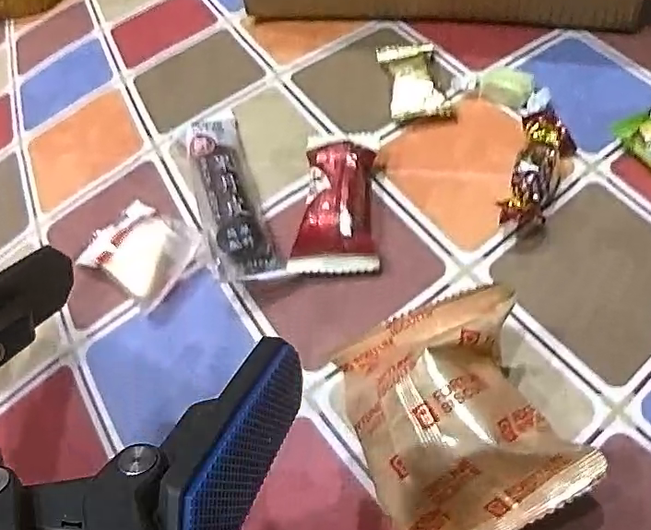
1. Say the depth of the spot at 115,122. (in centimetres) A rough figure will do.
30 cm
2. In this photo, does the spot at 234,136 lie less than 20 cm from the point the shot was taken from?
Nope
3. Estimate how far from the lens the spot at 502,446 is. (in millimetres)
138 mm
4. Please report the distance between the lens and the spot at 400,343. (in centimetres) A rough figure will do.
17 cm
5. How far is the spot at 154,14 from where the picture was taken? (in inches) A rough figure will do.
14 in
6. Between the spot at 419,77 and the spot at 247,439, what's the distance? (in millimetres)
210 mm
